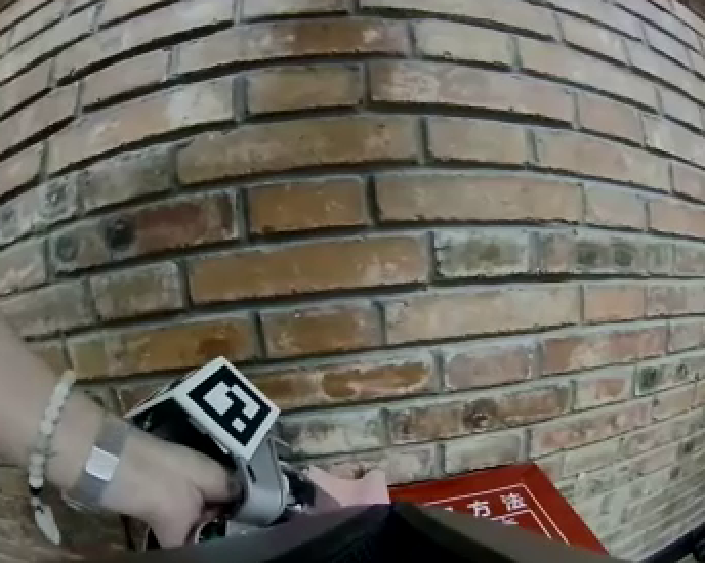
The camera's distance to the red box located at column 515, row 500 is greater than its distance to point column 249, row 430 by 0.049 m.
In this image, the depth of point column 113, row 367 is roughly 0.300 m.
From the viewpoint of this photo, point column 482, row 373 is 0.313 m away.
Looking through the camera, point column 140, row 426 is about 0.179 m away.
